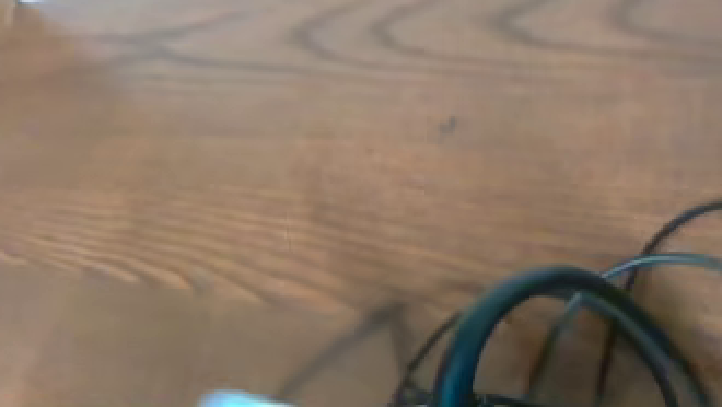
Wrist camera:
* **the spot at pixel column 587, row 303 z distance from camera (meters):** 0.408
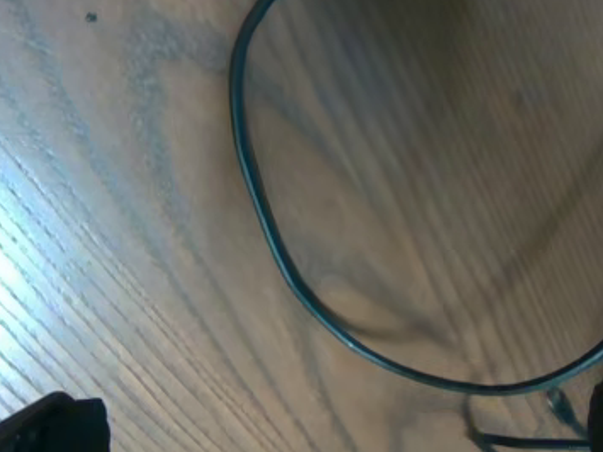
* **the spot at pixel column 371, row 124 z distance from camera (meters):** 0.236
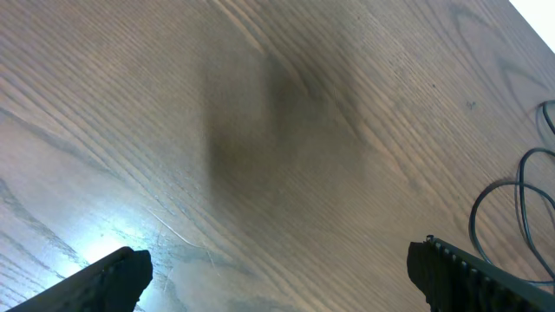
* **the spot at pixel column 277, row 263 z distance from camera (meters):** 0.279
